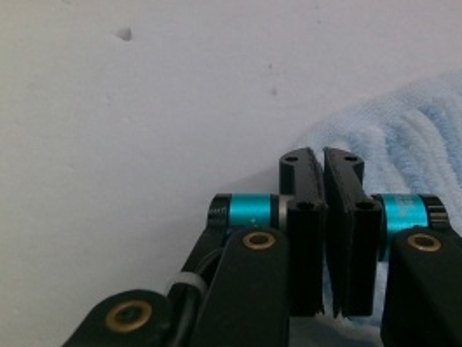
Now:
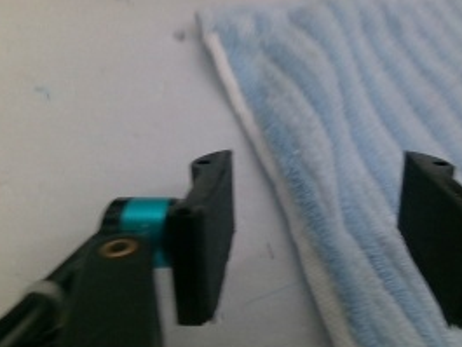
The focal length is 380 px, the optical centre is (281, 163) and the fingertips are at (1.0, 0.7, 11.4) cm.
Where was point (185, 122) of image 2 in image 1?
[133, 142]
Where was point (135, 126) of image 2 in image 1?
[71, 153]
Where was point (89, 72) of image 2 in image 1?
[15, 90]
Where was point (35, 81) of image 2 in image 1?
out of view
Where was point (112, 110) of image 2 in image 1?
[43, 136]
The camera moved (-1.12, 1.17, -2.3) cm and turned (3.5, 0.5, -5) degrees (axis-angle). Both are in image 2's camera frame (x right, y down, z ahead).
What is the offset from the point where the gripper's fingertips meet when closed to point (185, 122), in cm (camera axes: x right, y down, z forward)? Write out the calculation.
In image 1: (133, 142)
Lens distortion: small
Corrected for the turn = (133, 142) rotated by (-3.5, -0.5, 5) degrees = (131, 152)
Disparity in x = 131 - 185 = -54 px
Pixels from centre = 131 - 281 = -150 px
Depth = (focal length * move right - pixels from centre * move ahead) / disparity = (380 * (-1.12) - (-150) * (-2.3)) / (-54) = (-425.6 - 345) / (-54) = -770.6 / (-54) = 14.3 cm
Right of the camera = (x - centre x) * depth / focal length = (185 - 281) * 14.3 / 380 = -3.6 cm
Down from the camera = (y - centre y) * depth / focal length = (122 - 163) * 14.3 / 380 = -1.5 cm
Offset = (right, down, depth) - fingertips = (-3.6, -1.5, 14.3) - (1.0, 0.7, 11.4) = (-4.6, -2.2, 2.9) cm
Between the fingers? no
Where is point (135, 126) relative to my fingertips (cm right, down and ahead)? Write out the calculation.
In image 1: (71, 153)
Lens distortion: small
Corrected for the turn = (71, 153) rotated by (-3.5, -0.5, 5) degrees = (68, 158)
Disparity in x = 68 - 135 = -67 px
Pixels from centre = 68 - 281 = -213 px
Depth = (focal length * move right - pixels from centre * move ahead) / disparity = (380 * (-1.12) - (-213) * (-2.3)) / (-67) = (-425.6 - 489.9) / (-67) = -915.5 / (-67) = 13.7 cm
Right of the camera = (x - centre x) * depth / focal length = (135 - 281) * 13.7 / 380 = -5.3 cm
Down from the camera = (y - centre y) * depth / focal length = (126 - 163) * 13.7 / 380 = -1.3 cm
Offset = (right, down, depth) - fingertips = (-5.3, -1.3, 13.7) - (1.0, 0.7, 11.4) = (-6.3, -2.0, 2.3) cm
Between the fingers? no
